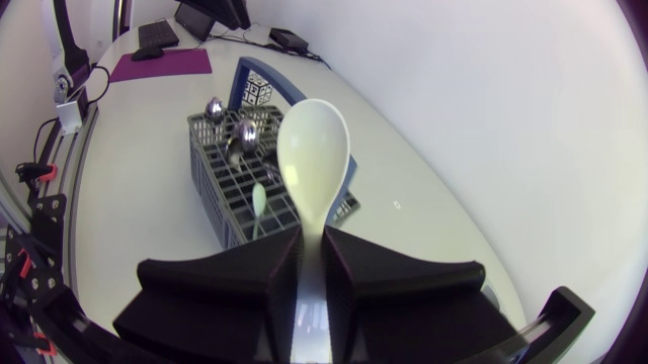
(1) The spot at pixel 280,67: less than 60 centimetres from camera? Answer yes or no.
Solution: no
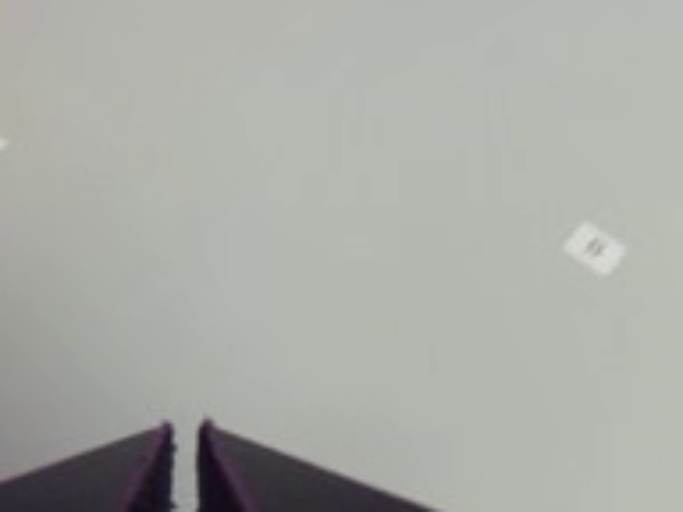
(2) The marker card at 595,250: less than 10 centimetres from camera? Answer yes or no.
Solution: no
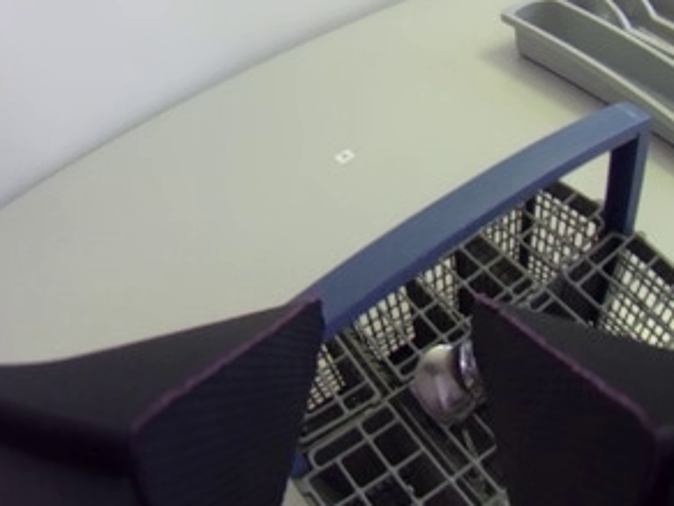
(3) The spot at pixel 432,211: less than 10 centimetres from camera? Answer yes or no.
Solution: no
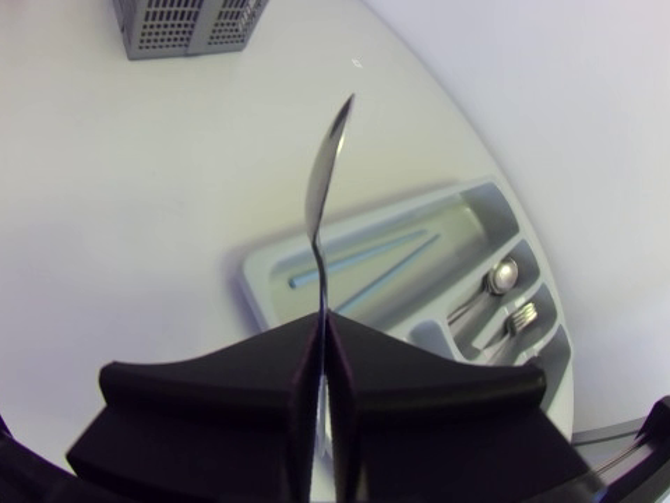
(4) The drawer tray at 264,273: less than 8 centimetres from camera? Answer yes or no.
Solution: no
